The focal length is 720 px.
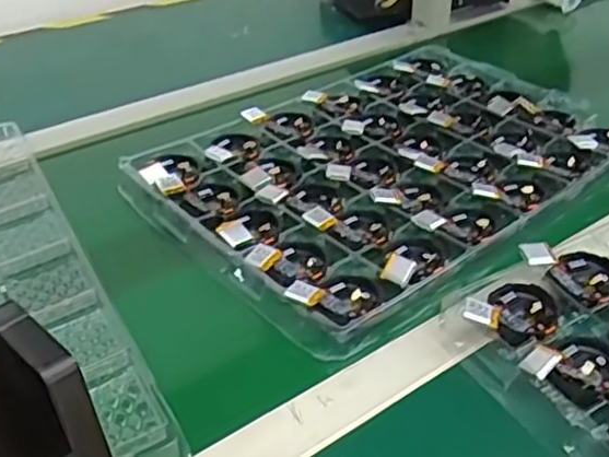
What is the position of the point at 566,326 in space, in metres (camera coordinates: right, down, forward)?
(0.178, 0.066, 0.482)

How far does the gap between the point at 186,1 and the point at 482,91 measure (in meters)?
0.51

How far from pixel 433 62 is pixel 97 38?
470 millimetres

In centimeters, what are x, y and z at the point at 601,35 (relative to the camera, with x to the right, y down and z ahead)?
(55.4, -35.9, 132.1)

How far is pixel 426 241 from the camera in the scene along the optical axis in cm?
57.3

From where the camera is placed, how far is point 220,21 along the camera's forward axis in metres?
1.07

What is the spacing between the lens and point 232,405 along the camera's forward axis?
792 mm

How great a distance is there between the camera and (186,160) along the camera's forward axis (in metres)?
0.68

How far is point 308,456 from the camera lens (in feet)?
1.36

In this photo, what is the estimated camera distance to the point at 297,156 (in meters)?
0.68

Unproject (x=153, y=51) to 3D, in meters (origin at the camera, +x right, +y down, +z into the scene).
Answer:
(-0.211, -0.247, 1.010)

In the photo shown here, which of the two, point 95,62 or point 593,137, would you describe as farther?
point 95,62

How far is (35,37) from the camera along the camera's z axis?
38.80 inches

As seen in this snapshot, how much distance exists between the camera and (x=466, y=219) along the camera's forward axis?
0.61 meters

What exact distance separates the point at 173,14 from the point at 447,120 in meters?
0.52

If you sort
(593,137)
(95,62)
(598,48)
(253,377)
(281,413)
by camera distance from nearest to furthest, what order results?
(281,413)
(593,137)
(253,377)
(95,62)
(598,48)

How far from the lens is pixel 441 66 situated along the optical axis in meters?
0.85

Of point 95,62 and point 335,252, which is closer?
point 335,252

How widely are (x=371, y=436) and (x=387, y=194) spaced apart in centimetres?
24.2

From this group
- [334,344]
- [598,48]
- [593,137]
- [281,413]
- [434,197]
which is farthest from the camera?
[598,48]

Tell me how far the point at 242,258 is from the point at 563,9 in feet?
2.47

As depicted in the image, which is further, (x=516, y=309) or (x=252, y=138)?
(x=252, y=138)

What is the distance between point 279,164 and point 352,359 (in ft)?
0.81
